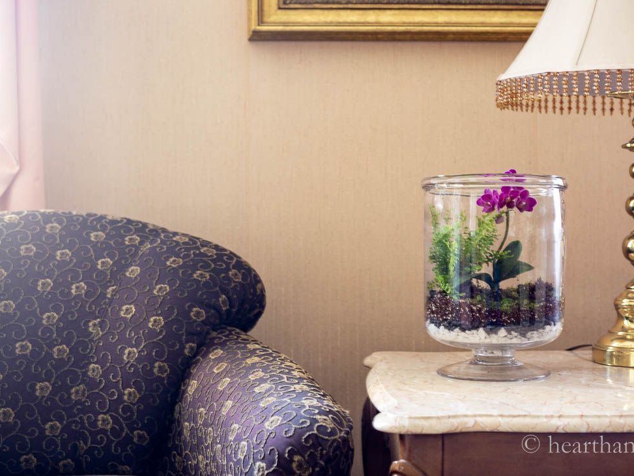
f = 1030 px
the glass jar rim @ (494, 180) z-depth: 1.48 metres.
the dark potting soil @ (494, 311) camera range: 1.48 metres.
the glass jar rim @ (494, 180) max extent: 0.21 metres.
bigger in real life the glass terrarium jar @ (494, 269) or the dark potting soil @ (494, 311): The glass terrarium jar.
breadth of the chair armrest @ (255, 415): 0.24 metres.
